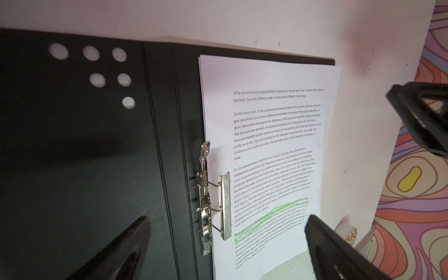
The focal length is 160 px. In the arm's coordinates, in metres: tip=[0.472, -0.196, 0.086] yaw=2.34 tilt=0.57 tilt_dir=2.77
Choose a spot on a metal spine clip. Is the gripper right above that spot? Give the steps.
Metal spine clip: at (204, 208)
Where the gripper would land: (187, 178)
Offset right in the picture ≈ 0.016 m
Offset up in the picture ≈ -0.035 m
Picture right, in the arm's axes = (cos(yaw), sin(yaw)) = (cos(2.34), sin(2.34)) = (-0.696, 0.718)
Picture up, in the arm's axes = (-sin(yaw), cos(yaw)) = (-0.718, -0.696)
Move = offset right · picture right + offset up · picture up = 0.016 · (-0.696, 0.718) + (-0.035) · (-0.718, -0.696) = (0.014, 0.036) m
Target = tip + move = (0.472, -0.196) + (0.014, 0.036) = (0.486, -0.160) m
Distance to move = √(0.014² + 0.036²) = 0.039 m
Lined up (within 0.02 m)? 0.039 ≥ 0.02, so no
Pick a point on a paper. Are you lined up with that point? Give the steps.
Paper: at (269, 101)
Where the gripper would land: (187, 178)
Offset right in the picture ≈ 0.102 m
Offset up in the picture ≈ 0.067 m
Picture right, in the arm's axes = (cos(yaw), sin(yaw)) = (cos(2.34), sin(2.34)) = (-0.696, 0.718)
Picture up, in the arm's axes = (-sin(yaw), cos(yaw)) = (-0.718, -0.696)
Move = offset right · picture right + offset up · picture up = 0.102 · (-0.696, 0.718) + 0.067 · (-0.718, -0.696) = (-0.119, 0.027) m
Target = tip + move = (0.472, -0.196) + (-0.119, 0.027) = (0.353, -0.169) m
Distance to move = √((-0.119)² + 0.027²) = 0.122 m
Lined up (within 0.02 m)? 0.122 ≥ 0.02, so no
